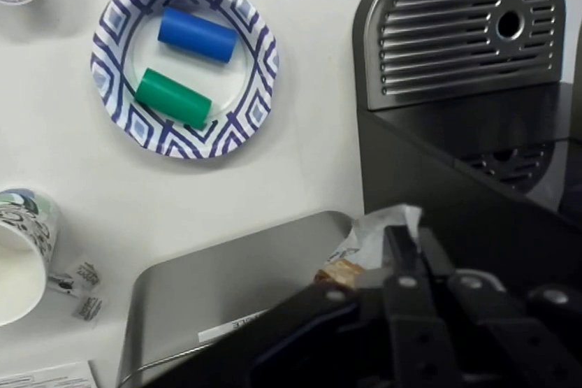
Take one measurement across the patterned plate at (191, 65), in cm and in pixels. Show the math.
True size ~ 14.5 cm
Opposite edges: (93, 46), (273, 81)
Size in the image = sqrt((273 - 93)**2 + (81 - 46)**2) = 183 px
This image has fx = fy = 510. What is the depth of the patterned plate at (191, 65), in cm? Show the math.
Distance from the camera = focal length * true size / size in the image = 510 * 14.5 / 183 = 40.4 cm
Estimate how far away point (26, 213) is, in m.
0.40
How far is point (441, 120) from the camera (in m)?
0.41
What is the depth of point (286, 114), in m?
0.49
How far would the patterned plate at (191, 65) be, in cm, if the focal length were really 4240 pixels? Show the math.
Distance from the camera = focal length * true size / size in the image = 4240 * 14.5 / 183 = 336.0 cm
